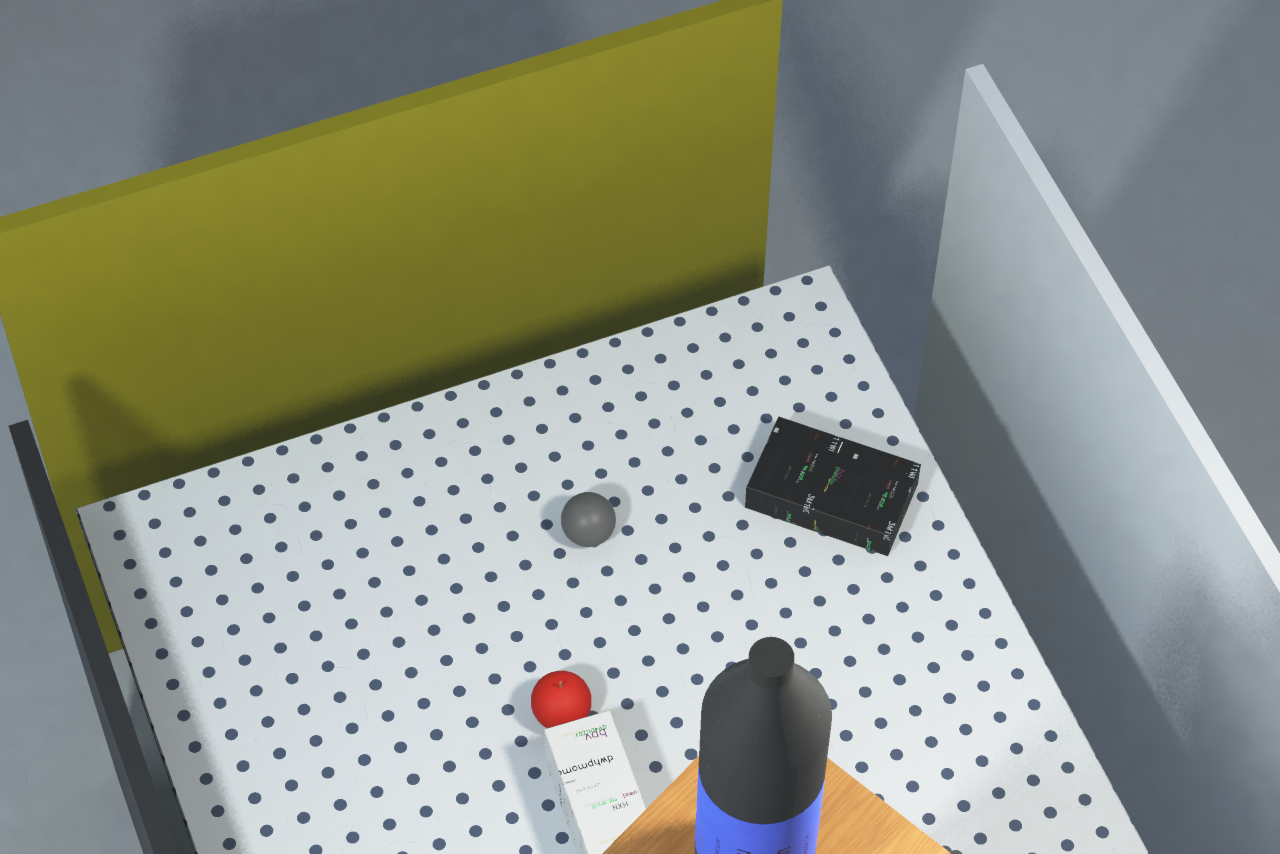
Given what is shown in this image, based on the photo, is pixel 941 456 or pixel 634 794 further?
pixel 941 456

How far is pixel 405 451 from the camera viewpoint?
3.125 metres

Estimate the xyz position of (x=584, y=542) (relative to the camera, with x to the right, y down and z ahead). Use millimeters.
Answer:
(-57, 118, 3030)

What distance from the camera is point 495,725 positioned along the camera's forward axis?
294.6 centimetres

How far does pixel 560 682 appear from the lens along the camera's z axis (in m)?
2.899

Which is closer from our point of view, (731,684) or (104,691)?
(731,684)

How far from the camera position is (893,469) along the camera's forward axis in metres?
3.067

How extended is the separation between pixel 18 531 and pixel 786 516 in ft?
3.882

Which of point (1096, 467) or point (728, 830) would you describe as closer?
point (728, 830)

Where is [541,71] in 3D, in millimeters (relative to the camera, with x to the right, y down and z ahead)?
(-103, -372, 3102)

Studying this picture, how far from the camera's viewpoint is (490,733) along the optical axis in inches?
115.80

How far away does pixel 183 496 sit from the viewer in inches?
121.77

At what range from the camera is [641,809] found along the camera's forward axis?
2.819 m

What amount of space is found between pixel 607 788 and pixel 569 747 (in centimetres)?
5.7

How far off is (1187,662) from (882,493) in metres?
0.353

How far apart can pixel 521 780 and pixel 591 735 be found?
0.325 ft

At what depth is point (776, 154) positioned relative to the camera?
4.129 m

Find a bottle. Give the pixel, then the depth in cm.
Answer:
[762,756], 196.1 cm
